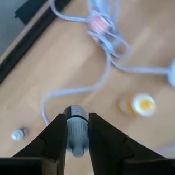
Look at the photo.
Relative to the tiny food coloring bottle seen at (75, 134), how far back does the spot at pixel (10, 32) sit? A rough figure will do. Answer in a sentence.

My estimate is 107 cm.

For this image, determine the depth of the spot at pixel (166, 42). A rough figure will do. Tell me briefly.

About 36 cm.

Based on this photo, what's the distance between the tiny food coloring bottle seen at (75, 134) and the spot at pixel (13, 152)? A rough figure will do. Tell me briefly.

Around 29 cm, point to point.

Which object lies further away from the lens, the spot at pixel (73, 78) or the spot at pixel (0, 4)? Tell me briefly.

The spot at pixel (0, 4).

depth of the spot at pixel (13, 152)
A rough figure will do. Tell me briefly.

Approximately 33 cm.

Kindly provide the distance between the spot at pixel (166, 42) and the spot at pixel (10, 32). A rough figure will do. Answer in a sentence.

They're about 109 cm apart.

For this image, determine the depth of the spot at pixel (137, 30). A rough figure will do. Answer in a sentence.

I'd estimate 36 cm.

